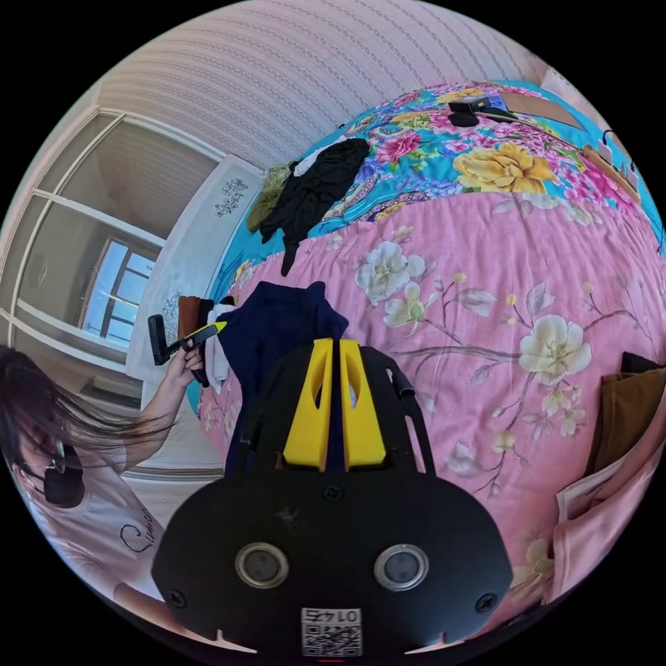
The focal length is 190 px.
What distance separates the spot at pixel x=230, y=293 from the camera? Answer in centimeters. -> 86.9cm.
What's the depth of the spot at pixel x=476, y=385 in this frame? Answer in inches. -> 7.0in.
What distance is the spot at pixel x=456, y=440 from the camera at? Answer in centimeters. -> 17.9cm.
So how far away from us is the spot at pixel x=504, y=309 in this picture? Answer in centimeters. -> 17.1cm.
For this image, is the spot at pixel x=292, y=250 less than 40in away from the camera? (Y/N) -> Y.
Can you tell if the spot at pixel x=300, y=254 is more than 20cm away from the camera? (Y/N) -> Y.
